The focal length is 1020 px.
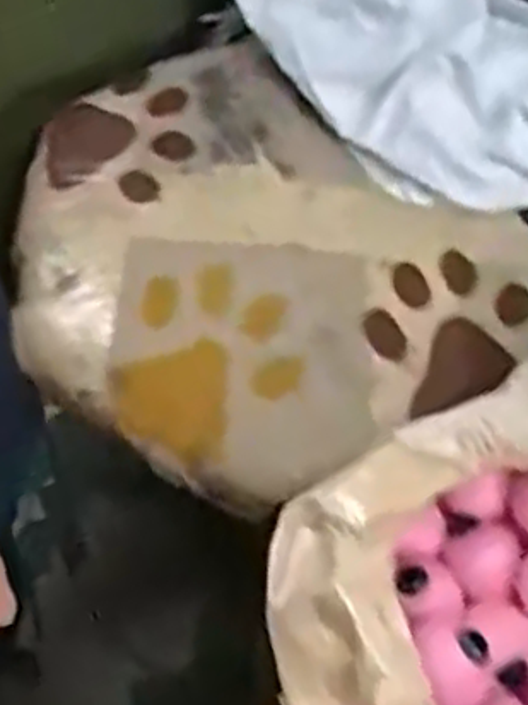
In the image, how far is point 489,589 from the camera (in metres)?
0.55

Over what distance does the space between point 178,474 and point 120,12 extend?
0.35 metres

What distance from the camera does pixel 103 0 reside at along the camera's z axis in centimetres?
68.5

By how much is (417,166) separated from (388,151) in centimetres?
1.9

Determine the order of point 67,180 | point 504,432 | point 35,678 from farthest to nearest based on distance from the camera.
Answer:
point 35,678, point 67,180, point 504,432

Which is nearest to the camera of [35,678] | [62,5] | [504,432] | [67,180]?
[504,432]

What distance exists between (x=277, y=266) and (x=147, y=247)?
7.5cm

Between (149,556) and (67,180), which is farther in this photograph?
(149,556)

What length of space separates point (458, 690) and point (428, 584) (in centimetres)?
4.9

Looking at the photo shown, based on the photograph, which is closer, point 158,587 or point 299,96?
point 299,96

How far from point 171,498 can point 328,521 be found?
0.47 meters

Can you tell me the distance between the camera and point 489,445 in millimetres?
528

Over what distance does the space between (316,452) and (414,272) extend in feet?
0.39

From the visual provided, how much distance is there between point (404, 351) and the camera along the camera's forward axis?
0.55m

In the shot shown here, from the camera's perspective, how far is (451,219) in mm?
592

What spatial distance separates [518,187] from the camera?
60.1cm

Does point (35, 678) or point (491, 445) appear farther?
point (35, 678)

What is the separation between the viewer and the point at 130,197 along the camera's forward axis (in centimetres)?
58.6

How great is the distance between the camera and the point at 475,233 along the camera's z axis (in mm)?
589

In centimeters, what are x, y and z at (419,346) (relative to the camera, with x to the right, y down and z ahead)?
(8.3, -0.4, 55.8)

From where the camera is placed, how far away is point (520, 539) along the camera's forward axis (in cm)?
56.2

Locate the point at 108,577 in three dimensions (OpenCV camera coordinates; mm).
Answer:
(-138, 196, 932)

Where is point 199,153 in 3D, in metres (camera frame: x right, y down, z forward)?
(-0.039, -0.120, 0.607)
